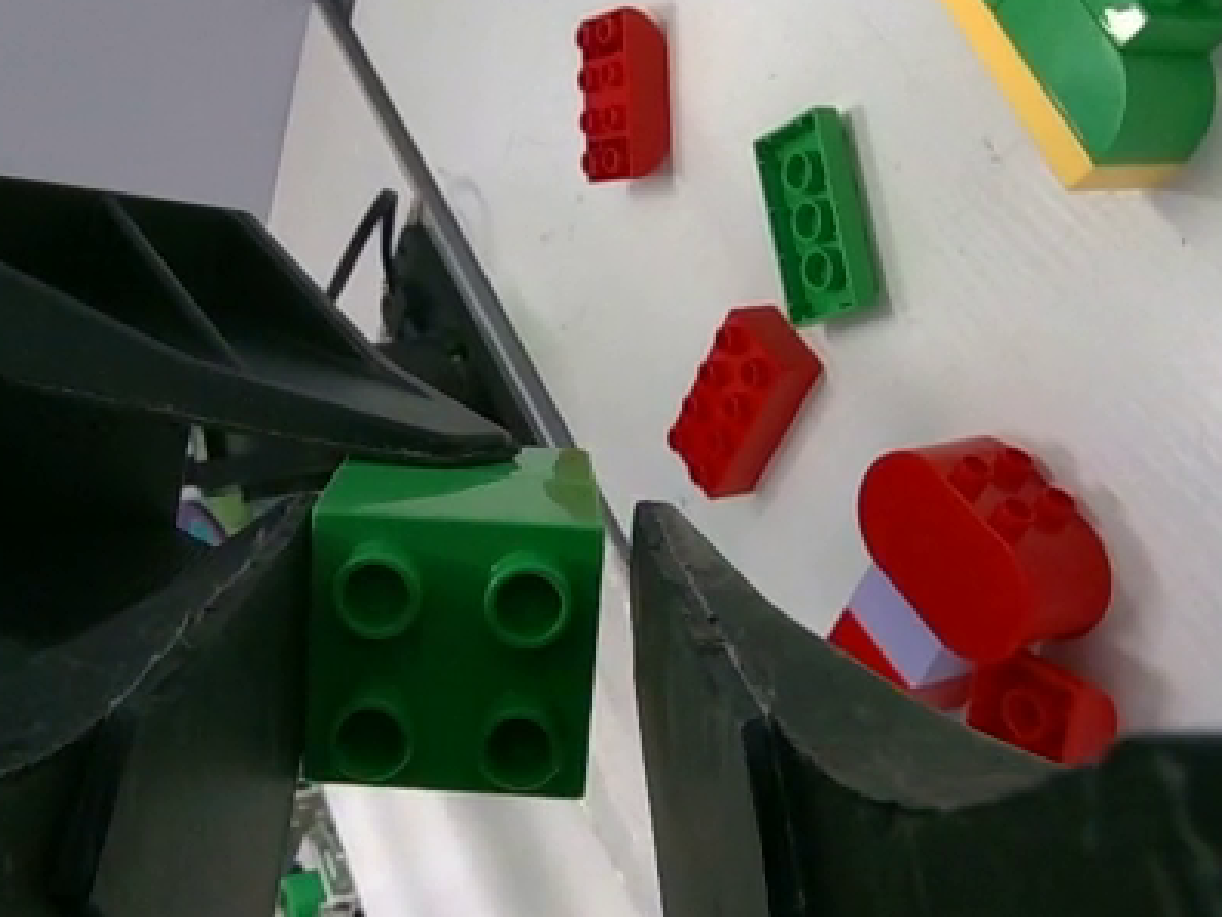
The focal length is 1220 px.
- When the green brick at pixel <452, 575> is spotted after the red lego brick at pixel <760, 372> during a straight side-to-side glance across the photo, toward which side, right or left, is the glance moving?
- left
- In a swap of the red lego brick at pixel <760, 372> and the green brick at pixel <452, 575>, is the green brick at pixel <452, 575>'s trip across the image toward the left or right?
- right
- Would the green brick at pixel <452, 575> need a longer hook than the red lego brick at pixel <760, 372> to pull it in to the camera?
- no
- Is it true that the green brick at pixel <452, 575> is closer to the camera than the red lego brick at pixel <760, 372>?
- yes
